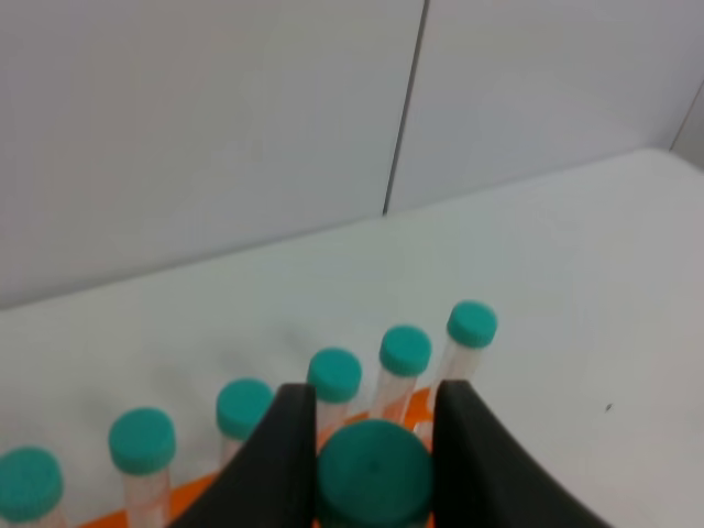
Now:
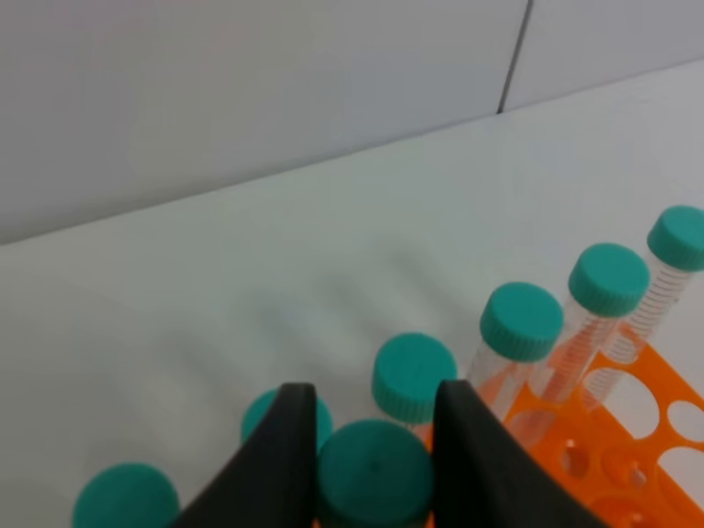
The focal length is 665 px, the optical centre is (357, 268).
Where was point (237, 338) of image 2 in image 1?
[140, 403]
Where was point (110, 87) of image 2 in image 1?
[43, 194]
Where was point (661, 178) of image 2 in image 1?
[512, 270]
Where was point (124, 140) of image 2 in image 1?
[53, 235]
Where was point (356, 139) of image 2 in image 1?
[259, 233]
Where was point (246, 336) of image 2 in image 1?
[149, 402]
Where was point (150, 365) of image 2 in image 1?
[63, 427]
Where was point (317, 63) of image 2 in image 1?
[222, 174]
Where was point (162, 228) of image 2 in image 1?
[82, 309]
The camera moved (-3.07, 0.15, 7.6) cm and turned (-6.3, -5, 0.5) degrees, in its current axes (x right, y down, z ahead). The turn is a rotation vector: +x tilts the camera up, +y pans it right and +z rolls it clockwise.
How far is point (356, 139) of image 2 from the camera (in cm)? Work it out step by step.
In image 1: (259, 233)
Lens distortion: small
Corrected for the turn = (259, 233) rotated by (6.3, 5, -0.5) degrees = (316, 160)
Shift in x = 316 - 356 = -40 px
Pixels from centre = 316 - 357 = -41 px
Depth = (focal length * move right - pixels from centre * move ahead) / shift = (665 * (-3.07) - (-41) * 7.6) / (-40) = (-2041.55 - (-311.6)) / (-40) = -1729.95 / (-40) = 43.2 cm
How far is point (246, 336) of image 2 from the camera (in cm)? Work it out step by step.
In image 1: (149, 402)
Lens distortion: small
Corrected for the turn = (149, 402) rotated by (6.3, 5, -0.5) degrees = (215, 327)
Shift in x = 215 - 246 = -31 px
Pixels from centre = 215 - 357 = -142 px
Depth = (focal length * move right - pixels from centre * move ahead) / shift = (665 * (-3.07) - (-142) * 7.6) / (-31) = (-2041.55 - (-1079.2)) / (-31) = -962.35 / (-31) = 31.0 cm
